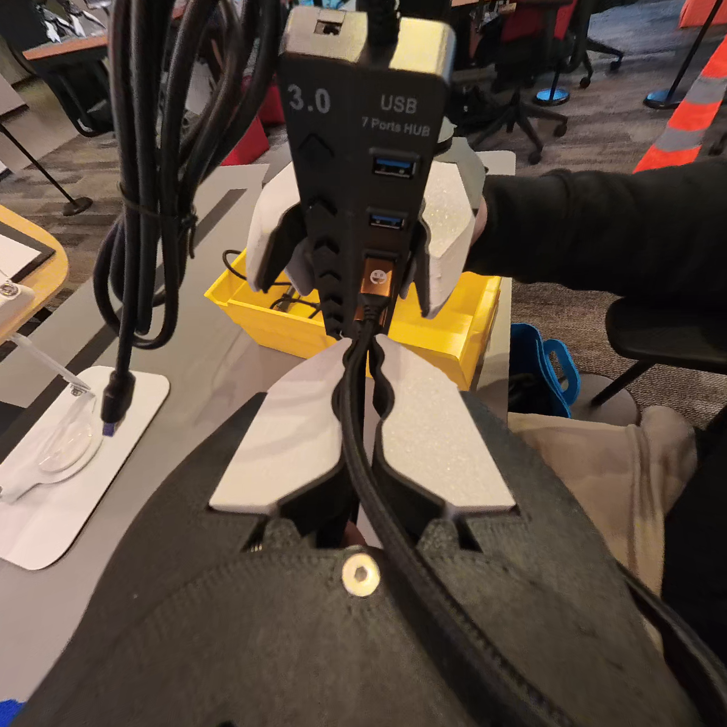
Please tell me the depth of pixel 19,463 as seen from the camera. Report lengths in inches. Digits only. 14.7
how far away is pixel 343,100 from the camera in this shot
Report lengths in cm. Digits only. 8.2
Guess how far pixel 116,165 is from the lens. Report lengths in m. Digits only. 3.026
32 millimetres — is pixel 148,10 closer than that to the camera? nope
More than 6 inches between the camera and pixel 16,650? yep
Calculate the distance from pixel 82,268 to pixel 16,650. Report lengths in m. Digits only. 2.491
